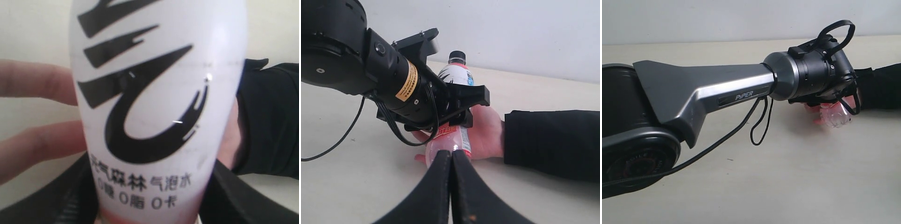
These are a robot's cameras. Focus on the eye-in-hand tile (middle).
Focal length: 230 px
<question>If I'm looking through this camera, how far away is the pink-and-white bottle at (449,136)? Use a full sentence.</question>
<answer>The depth of the pink-and-white bottle at (449,136) is 27.8 cm.</answer>
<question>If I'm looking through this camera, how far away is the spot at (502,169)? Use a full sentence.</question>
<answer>The depth of the spot at (502,169) is 39.1 cm.</answer>
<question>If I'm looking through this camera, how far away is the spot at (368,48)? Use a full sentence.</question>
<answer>The depth of the spot at (368,48) is 17.9 cm.</answer>
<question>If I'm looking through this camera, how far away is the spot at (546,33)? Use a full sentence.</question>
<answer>The depth of the spot at (546,33) is 59.8 cm.</answer>
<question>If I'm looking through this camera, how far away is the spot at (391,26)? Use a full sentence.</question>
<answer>The depth of the spot at (391,26) is 70.7 cm.</answer>
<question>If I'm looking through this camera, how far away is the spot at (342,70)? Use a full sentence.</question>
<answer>The depth of the spot at (342,70) is 17.0 cm.</answer>
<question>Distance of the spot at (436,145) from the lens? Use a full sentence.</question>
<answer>The spot at (436,145) sits 27.6 cm from the camera.</answer>
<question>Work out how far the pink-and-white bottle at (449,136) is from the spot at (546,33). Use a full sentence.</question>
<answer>The distance from the pink-and-white bottle at (449,136) to the spot at (546,33) is 46.0 cm.</answer>
